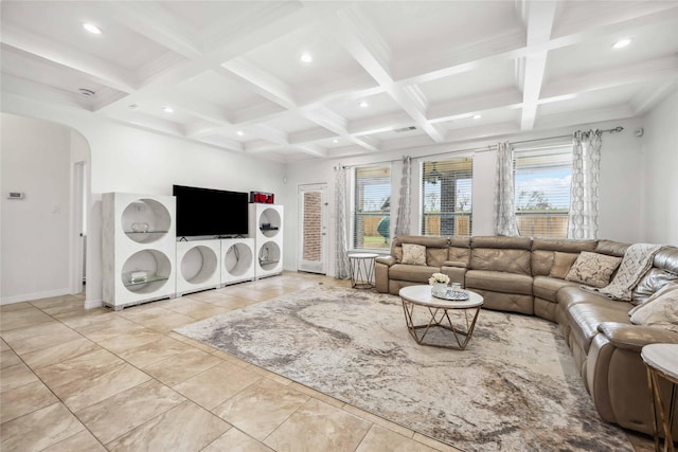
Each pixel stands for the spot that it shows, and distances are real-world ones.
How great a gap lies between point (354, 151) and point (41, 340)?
5264mm

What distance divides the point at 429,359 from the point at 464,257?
261 cm

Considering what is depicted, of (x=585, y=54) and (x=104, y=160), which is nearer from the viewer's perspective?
(x=585, y=54)

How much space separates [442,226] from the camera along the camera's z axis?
523cm

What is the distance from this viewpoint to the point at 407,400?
1.87m

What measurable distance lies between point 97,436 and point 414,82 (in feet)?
12.0

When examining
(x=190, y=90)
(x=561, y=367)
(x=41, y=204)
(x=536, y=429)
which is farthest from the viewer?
(x=41, y=204)

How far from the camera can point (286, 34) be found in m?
2.17

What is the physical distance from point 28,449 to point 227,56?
293 centimetres

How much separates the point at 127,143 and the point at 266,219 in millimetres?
2887

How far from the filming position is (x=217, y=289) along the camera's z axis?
4910 mm

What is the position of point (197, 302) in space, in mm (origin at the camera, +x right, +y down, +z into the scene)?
(-2093, 1129, 4145)

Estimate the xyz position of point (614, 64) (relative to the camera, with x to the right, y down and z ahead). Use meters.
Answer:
(2.76, -1.62, 2.80)

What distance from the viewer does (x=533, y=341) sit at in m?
2.84

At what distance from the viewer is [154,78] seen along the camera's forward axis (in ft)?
9.52

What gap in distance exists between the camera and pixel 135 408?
1.79 meters

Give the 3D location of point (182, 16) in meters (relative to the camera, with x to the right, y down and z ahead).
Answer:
(-1.25, -1.68, 2.24)

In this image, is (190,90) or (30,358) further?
(190,90)

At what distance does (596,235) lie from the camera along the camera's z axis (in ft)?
12.9

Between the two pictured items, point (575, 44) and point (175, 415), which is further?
point (575, 44)

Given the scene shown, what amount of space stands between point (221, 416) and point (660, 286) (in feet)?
12.0

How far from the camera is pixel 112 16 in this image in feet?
6.61

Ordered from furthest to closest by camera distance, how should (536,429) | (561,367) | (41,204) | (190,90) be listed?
(41,204), (190,90), (561,367), (536,429)
